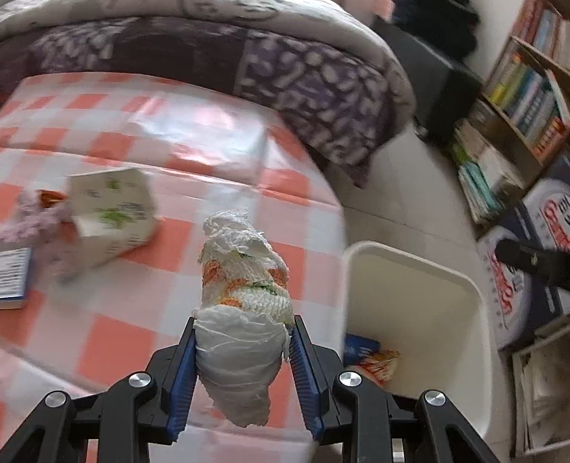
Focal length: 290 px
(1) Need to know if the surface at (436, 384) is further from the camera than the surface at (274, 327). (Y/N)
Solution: Y
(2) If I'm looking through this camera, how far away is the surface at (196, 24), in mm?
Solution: ~437 millimetres
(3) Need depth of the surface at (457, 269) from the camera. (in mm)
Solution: ~741 millimetres
